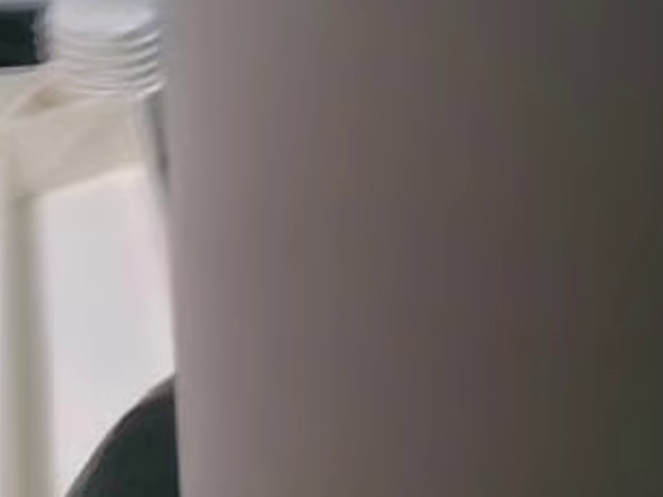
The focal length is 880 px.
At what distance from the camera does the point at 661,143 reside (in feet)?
0.15

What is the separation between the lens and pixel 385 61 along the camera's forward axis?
0.05 meters

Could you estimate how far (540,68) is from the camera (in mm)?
47

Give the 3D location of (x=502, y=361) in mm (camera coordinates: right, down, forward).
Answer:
(10, 7, 53)

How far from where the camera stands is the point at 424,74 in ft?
0.16

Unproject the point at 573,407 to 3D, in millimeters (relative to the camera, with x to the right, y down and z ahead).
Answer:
(15, 10, 54)

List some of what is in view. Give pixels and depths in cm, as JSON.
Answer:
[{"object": "leg", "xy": [504, 325], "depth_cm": 5.2}]

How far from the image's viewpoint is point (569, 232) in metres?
0.05

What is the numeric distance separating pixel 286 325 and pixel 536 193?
1.7 cm

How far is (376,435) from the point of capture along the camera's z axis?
0.189 ft

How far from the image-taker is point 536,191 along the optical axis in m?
0.05

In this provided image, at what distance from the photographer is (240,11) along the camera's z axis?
5.1cm

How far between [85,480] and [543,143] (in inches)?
1.86
